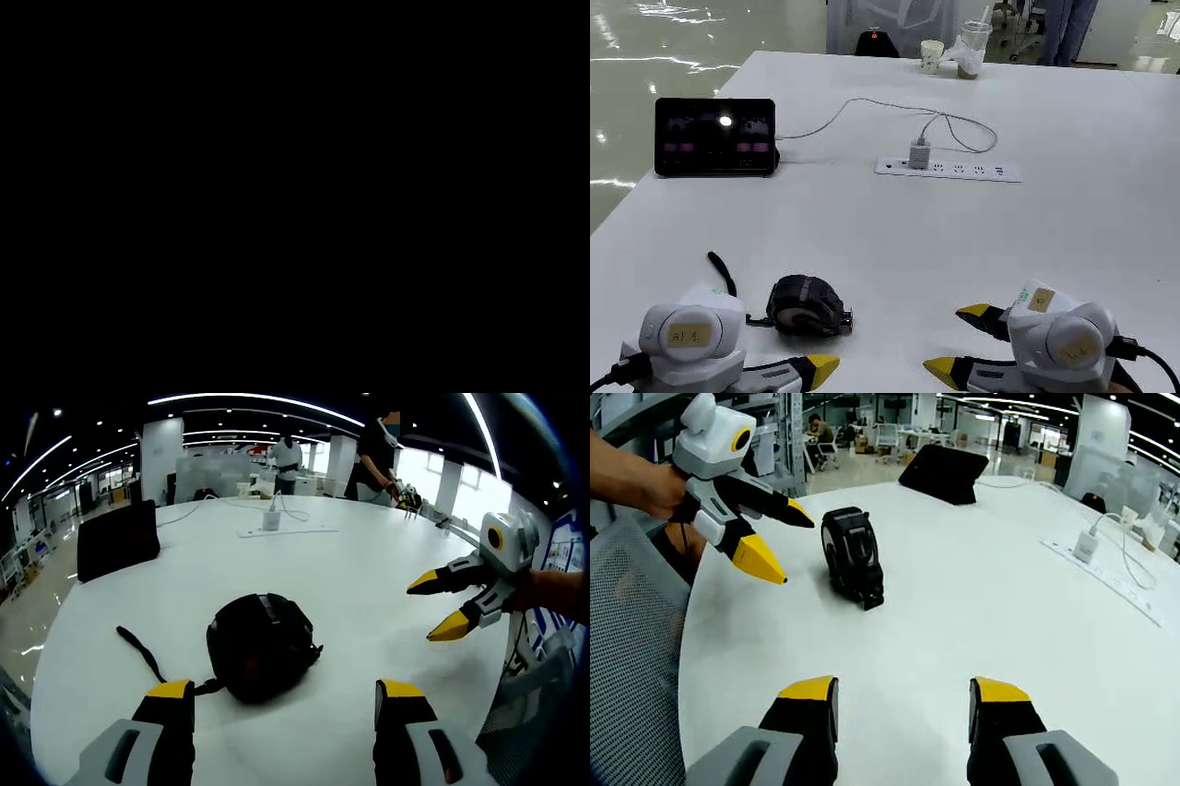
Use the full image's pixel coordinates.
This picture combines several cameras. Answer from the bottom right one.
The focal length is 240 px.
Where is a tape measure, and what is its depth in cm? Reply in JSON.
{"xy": [850, 551], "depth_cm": 23.2}
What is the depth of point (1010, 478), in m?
0.923
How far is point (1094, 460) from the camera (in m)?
0.785
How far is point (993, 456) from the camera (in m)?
4.672
